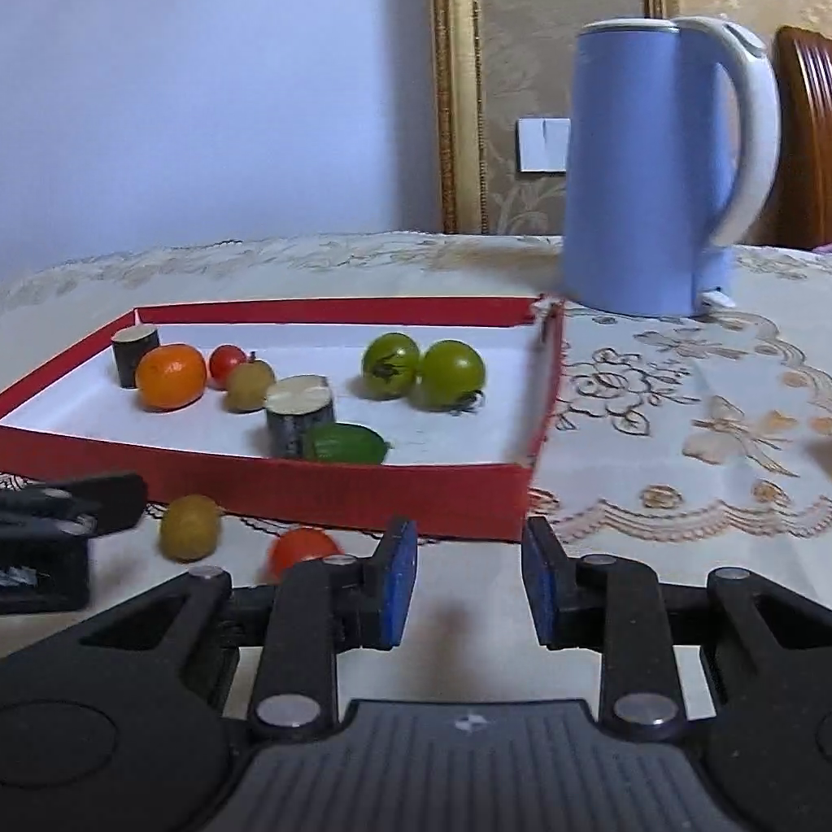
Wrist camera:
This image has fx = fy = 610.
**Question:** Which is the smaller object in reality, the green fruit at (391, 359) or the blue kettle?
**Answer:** the green fruit

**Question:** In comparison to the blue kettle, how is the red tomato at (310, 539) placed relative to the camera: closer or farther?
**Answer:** closer

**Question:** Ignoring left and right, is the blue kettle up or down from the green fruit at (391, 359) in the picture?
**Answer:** up

